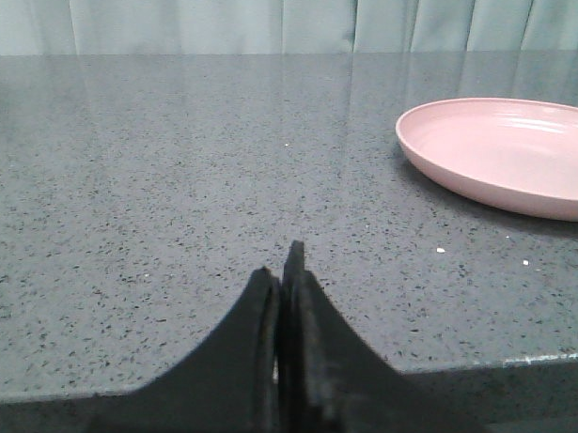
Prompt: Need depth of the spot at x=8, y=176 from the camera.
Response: The camera is 33.8 cm from the spot at x=8, y=176.

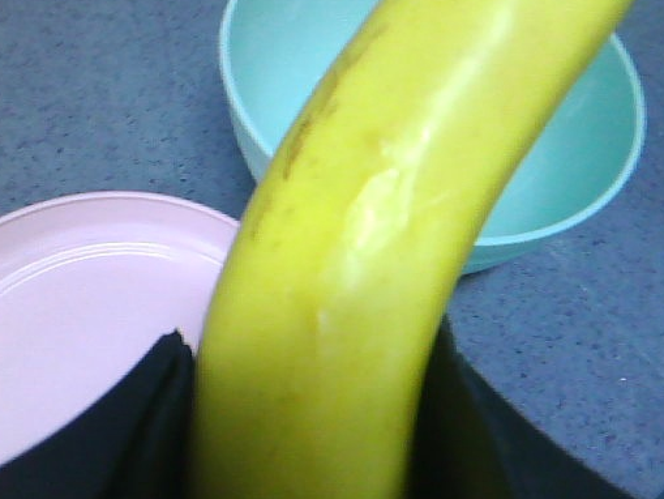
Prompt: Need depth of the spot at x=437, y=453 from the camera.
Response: The camera is 10.3 cm from the spot at x=437, y=453.

